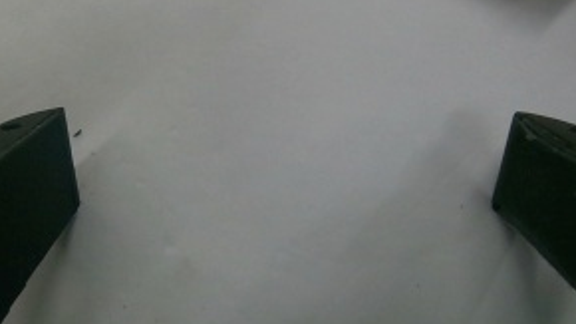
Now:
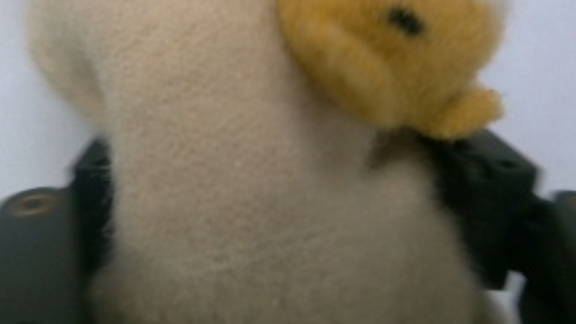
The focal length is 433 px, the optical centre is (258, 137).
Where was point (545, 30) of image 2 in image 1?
out of view
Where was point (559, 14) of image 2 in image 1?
out of view
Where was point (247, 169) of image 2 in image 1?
out of view
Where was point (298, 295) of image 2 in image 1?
out of view
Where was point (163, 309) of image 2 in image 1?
out of view
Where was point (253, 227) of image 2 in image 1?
out of view
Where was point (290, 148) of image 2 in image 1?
out of view
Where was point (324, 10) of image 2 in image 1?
out of view
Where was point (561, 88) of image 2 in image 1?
out of view
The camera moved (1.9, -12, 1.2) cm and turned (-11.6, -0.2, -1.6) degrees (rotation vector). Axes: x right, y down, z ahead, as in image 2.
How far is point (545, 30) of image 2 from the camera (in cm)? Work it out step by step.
Match in image 1: out of view, so can't triangulate
Depth ≈ 11.9 cm
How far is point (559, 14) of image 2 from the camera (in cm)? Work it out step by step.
Match in image 1: out of view, so can't triangulate
Depth ≈ 12.0 cm
